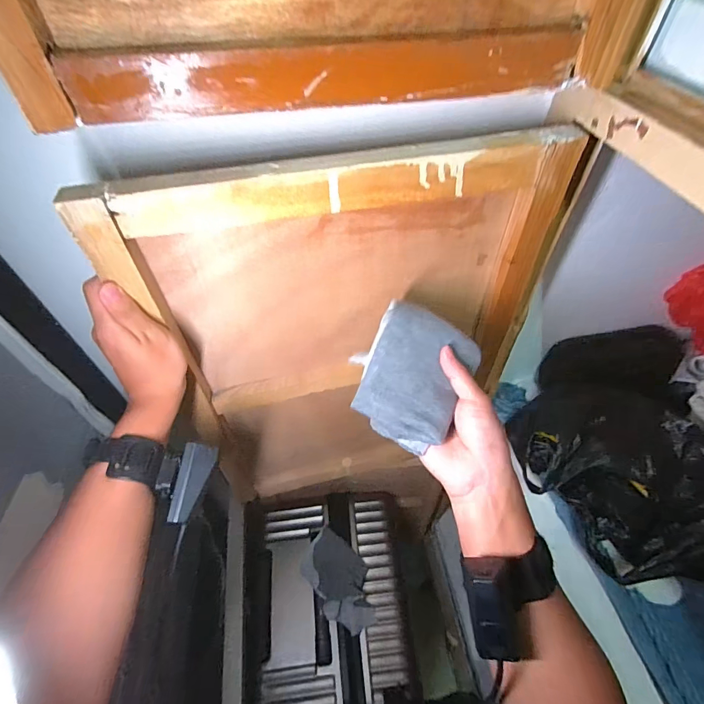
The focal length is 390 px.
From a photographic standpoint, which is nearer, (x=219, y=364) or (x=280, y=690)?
(x=219, y=364)

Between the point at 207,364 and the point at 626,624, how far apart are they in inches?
24.81

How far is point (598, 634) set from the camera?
1.785 ft

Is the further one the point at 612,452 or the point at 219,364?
the point at 612,452

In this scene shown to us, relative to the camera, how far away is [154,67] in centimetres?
23.9

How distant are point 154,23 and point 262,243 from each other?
156 millimetres

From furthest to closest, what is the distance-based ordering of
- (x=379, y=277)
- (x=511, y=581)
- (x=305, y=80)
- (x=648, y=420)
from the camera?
(x=648, y=420) > (x=379, y=277) > (x=511, y=581) > (x=305, y=80)

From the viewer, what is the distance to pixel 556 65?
27.7cm

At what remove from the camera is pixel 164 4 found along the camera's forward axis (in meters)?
0.24

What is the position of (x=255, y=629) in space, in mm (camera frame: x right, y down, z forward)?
(-171, 491, 692)

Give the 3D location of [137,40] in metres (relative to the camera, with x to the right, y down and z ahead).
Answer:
(-0.136, -0.197, 0.247)

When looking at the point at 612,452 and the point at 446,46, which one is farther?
the point at 612,452

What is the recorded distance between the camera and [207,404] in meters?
0.46

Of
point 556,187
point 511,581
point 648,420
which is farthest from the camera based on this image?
point 648,420

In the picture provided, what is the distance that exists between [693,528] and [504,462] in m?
0.36

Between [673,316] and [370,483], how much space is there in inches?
25.34

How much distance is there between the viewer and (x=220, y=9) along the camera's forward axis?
0.24m

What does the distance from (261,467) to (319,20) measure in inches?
22.73

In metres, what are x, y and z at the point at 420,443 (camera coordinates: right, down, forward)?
(0.062, 0.082, 0.352)

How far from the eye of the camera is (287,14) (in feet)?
0.81

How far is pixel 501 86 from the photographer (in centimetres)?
28.2

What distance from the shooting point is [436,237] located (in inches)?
15.27

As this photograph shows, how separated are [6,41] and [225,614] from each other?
75.4 cm
